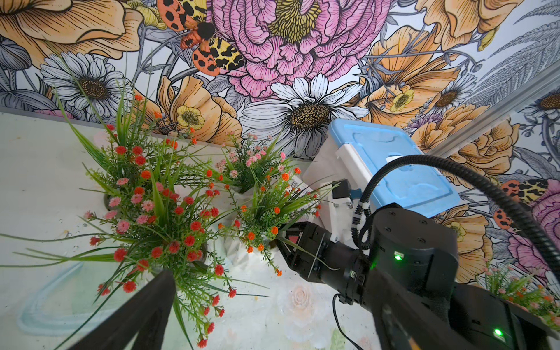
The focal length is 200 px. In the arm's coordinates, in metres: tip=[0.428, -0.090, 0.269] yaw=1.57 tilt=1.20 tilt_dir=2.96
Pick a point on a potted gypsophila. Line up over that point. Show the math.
Potted gypsophila: at (249, 163)
Going straight down, the gripper lands at: (195, 321)
Offset right in the picture ~ 0.011 m
Offset up in the picture ~ 0.155 m
Picture right, in the arm's axes = (cos(yaw), sin(yaw)) = (cos(1.57), sin(1.57)) = (0.001, 1.000)
Picture up, in the arm's axes = (-sin(yaw), cos(yaw)) = (-1.000, 0.001)
Move = offset right * picture right + offset up * picture up = 0.011 * (0.001, 1.000) + 0.155 * (-1.000, 0.001) = (-0.155, 0.011) m
New position = tip + move = (0.428, -0.090) + (-0.155, 0.011) = (0.273, -0.079) m
Distance to move = sqrt((-0.155)**2 + 0.011**2) = 0.155 m
Lined up before the move (within 0.02 m)? 0.155 >= 0.02, so no
